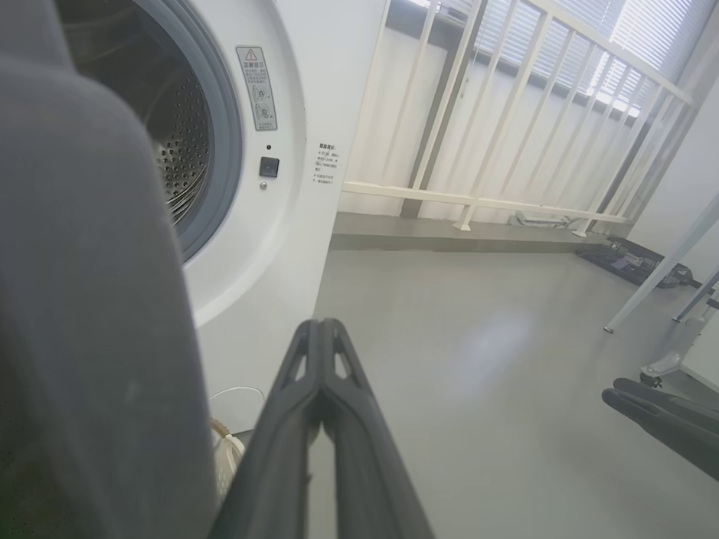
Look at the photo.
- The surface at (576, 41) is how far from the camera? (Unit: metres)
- 1.413 metres
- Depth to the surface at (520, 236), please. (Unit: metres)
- 1.851 metres
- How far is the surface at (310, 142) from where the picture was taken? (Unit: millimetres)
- 419 millimetres
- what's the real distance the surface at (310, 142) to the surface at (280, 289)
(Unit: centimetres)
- 19.1 centimetres
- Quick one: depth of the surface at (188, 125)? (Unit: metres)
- 0.382 metres
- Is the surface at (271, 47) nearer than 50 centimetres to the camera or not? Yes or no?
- Yes
